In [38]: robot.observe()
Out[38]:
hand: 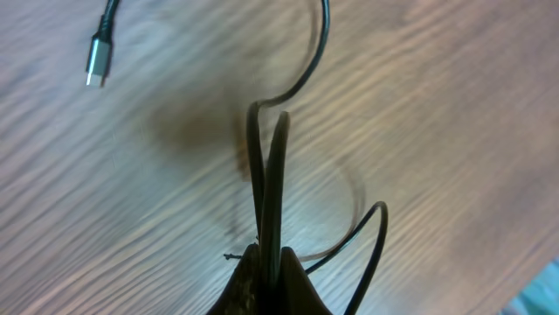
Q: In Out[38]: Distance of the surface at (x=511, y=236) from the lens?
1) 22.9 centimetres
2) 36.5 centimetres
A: 2
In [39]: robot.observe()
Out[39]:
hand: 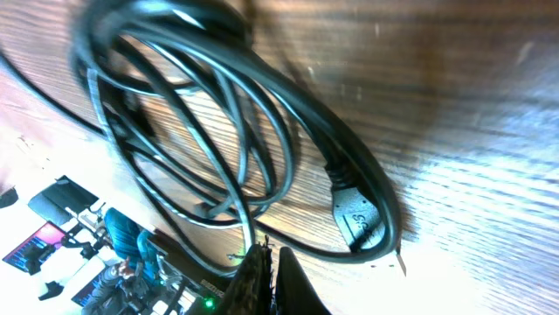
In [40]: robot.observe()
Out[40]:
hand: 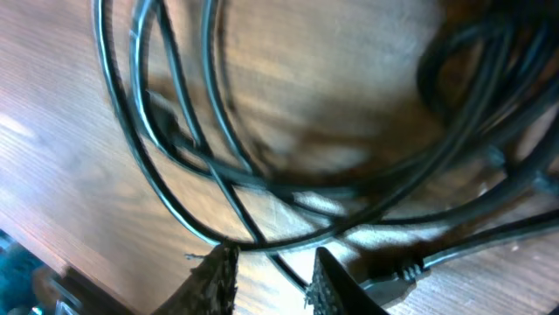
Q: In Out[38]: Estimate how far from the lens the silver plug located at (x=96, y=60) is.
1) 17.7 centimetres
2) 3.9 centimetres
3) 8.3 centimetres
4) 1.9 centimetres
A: 1
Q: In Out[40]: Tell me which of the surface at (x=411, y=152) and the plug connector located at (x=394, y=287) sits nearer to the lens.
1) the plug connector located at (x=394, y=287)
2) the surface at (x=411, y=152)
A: 2
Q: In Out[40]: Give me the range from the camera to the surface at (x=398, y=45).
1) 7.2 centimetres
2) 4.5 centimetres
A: 1
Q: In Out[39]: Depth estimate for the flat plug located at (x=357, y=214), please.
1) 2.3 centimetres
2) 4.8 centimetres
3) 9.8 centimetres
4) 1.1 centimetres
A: 3
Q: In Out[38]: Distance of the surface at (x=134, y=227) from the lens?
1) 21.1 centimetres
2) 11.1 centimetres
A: 1
